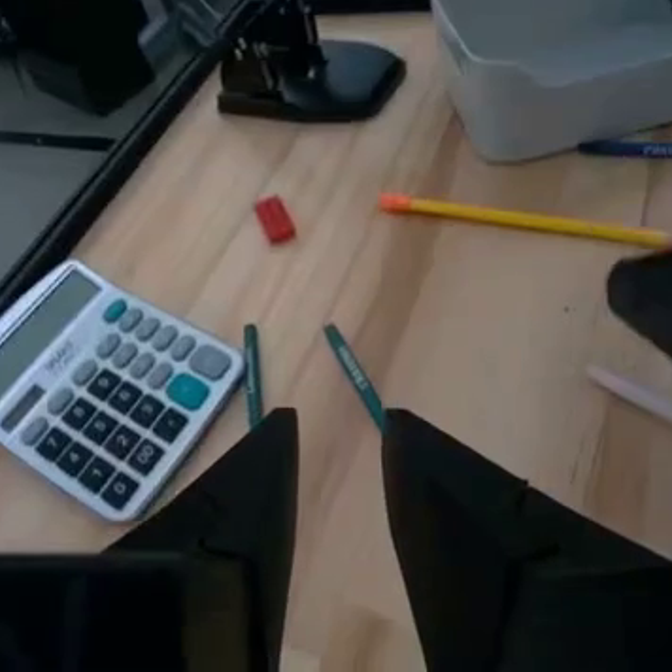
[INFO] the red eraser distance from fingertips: 34.0 cm
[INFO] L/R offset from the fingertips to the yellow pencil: 12.8 cm right
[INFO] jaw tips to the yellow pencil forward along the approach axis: 28.7 cm
